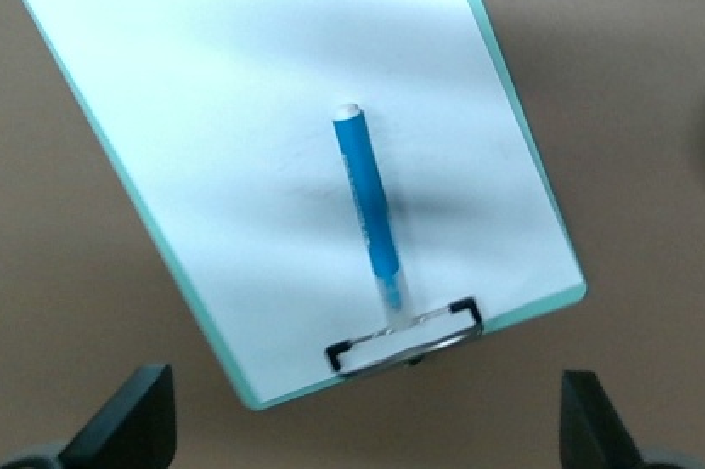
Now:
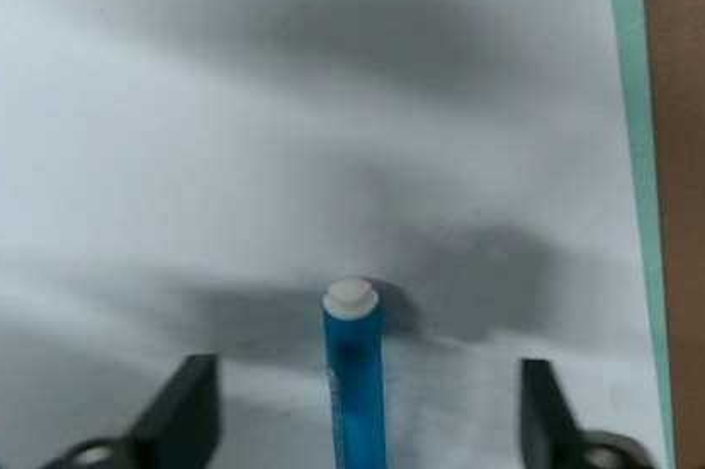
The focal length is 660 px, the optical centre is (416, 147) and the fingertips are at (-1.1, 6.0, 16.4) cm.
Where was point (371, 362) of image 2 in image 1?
[363, 139]
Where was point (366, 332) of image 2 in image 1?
[357, 125]
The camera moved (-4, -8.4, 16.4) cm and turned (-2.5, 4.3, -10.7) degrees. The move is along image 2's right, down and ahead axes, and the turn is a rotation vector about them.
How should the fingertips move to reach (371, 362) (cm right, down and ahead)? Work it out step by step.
In image 1: (363, 139)
Lens distortion: small
Corrected for the turn = (363, 139) rotated by (2.5, -4.3, 10.7) degrees = (318, 96)
Disparity in y = 96 − 362 = -266 px
Pixels from centre = 96 − 147 = -51 px
Depth = (focal length × move down − pixels from centre × move ahead) / disparity = (660 × (-8.4) − (-51) × 16.4) / (-266) = (-5544 − (-836.4)) / (-266) = -4707.6 / (-266) = 17.7 cm
Right of the camera = (x − centre x) × depth / focal length = (371 − 416) × 17.7 / 660 = -1.2 cm
Down from the camera = (y − centre y) × depth / focal length = (362 − 147) × 17.7 / 660 = 5.8 cm
From the fingertips = (right, down, depth) − fingertips = (-1.2, 5.8, 17.7) − (-1.1, 6.0, 16.4) = (-0.1, -0.2, 1.3) cm
Is that point where the fingertips would close? maybe
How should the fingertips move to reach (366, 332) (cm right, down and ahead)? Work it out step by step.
In image 1: (357, 125)
Lens distortion: small
Corrected for the turn = (357, 125) rotated by (2.5, -4.3, 10.7) degrees = (315, 81)
Disparity in y = 81 − 332 = -251 px
Pixels from centre = 81 − 147 = -66 px
Depth = (focal length × move down − pixels from centre × move ahead) / disparity = (660 × (-8.4) − (-66) × 16.4) / (-251) = (-5544 − (-1082.4)) / (-251) = -4461.6 / (-251) = 17.8 cm
Right of the camera = (x − centre x) × depth / focal length = (366 − 416) × 17.8 / 660 = -1.3 cm
Down from the camera = (y − centre y) × depth / focal length = (332 − 147) × 17.8 / 660 = 5.0 cm
From the fingertips = (right, down, depth) − fingertips = (-1.3, 5.0, 17.8) − (-1.1, 6.0, 16.4) = (-0.2, -1.0, 1.4) cm
Is that point where the fingertips would close? no
